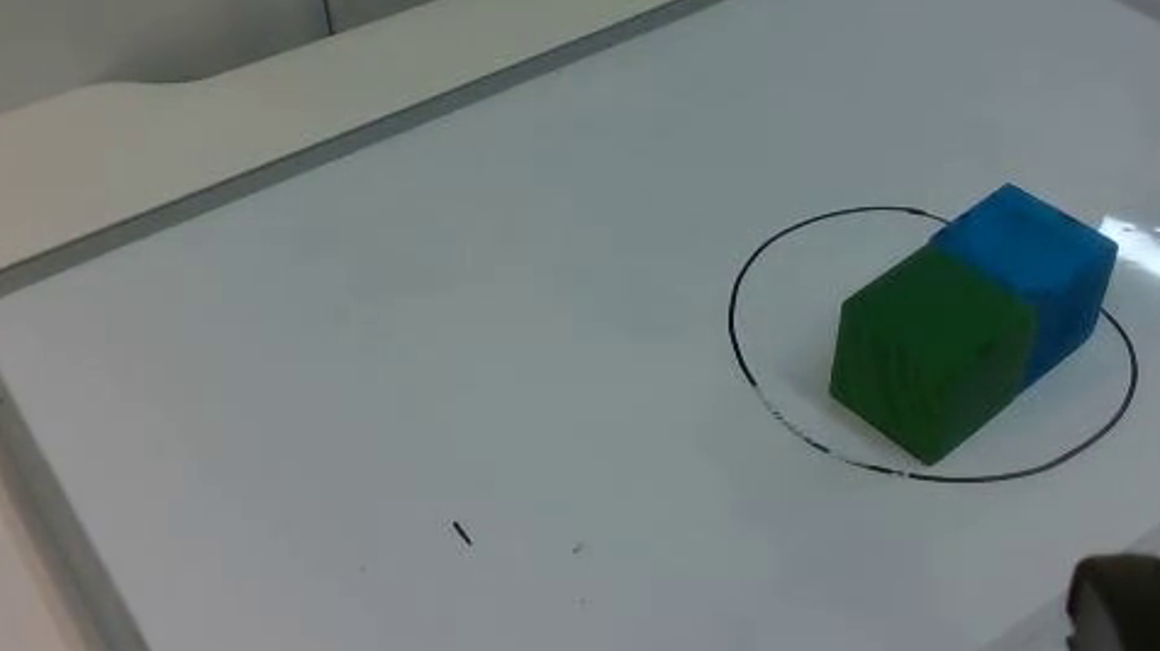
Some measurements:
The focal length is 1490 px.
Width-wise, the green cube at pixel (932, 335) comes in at 69 millimetres.
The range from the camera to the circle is 631 millimetres.
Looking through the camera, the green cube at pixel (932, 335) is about 502 millimetres away.
